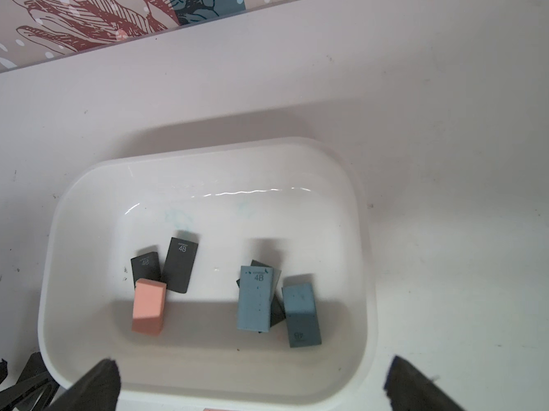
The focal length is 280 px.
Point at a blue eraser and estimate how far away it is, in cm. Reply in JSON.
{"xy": [297, 294], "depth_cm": 22.4}
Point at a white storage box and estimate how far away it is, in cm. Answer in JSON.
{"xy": [267, 201], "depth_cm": 25.4}
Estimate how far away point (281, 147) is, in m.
0.199
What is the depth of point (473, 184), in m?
0.222
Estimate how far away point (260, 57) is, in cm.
29.4
